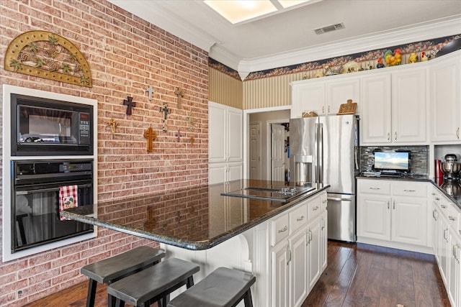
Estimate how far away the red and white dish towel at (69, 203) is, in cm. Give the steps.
Opposite edges: (68, 185), (69, 220)
Real size ≈ 30.3 cm
Size in the image = √((69 - 68)² + (220 - 185)²) = 35 px
Focal length ≈ 270 px
Distance = focal length × real size / size in the image = 270 × 30.3 / 35 = 233.7 cm
